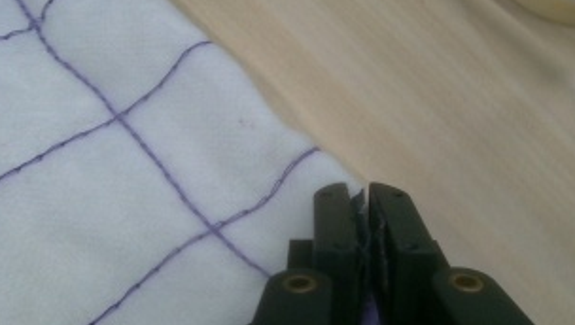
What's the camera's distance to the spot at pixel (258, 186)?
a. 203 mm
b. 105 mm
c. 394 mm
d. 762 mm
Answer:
b
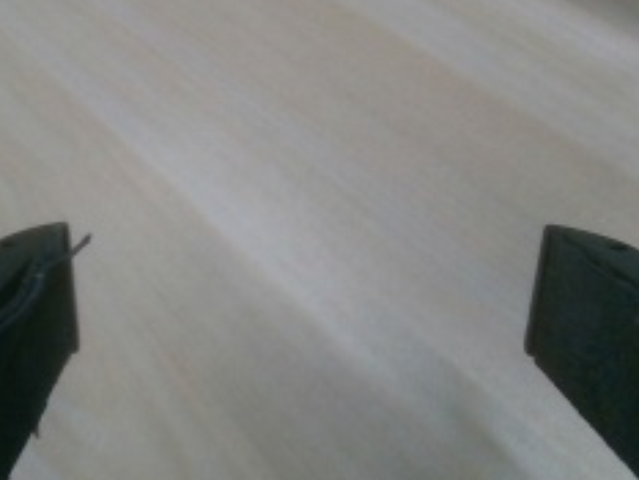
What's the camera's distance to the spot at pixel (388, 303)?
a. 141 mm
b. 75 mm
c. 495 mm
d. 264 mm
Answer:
a
